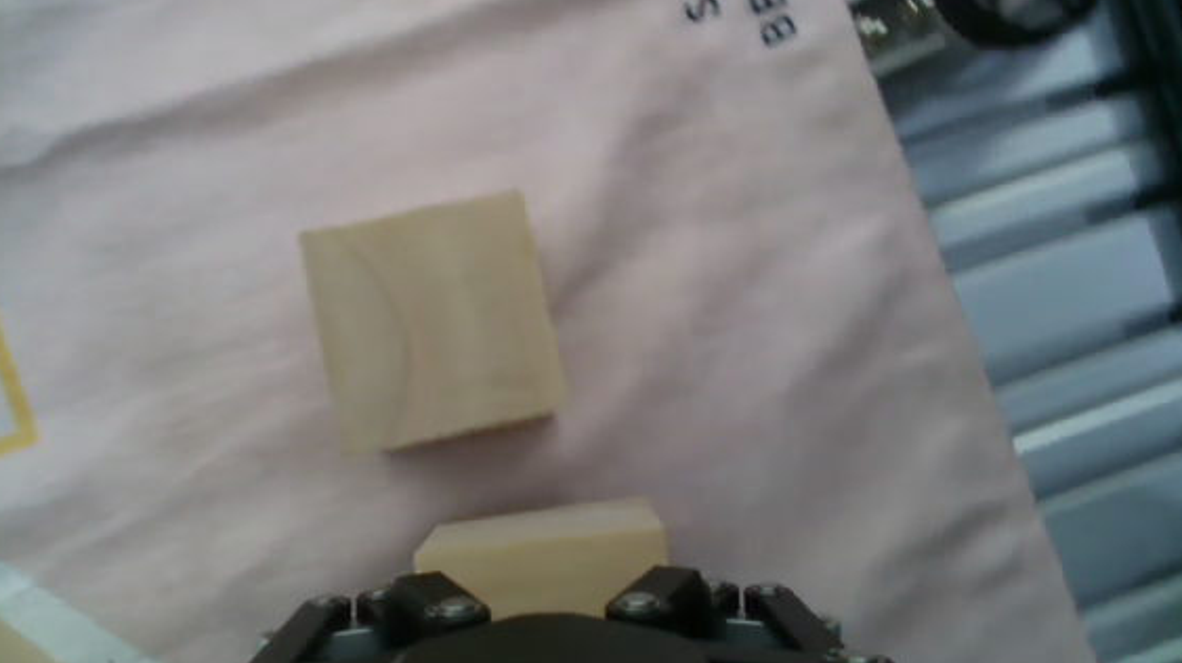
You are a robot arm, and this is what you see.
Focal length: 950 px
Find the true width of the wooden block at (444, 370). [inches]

Around 2.3 inches.

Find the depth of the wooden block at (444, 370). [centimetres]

Around 24.5 centimetres.

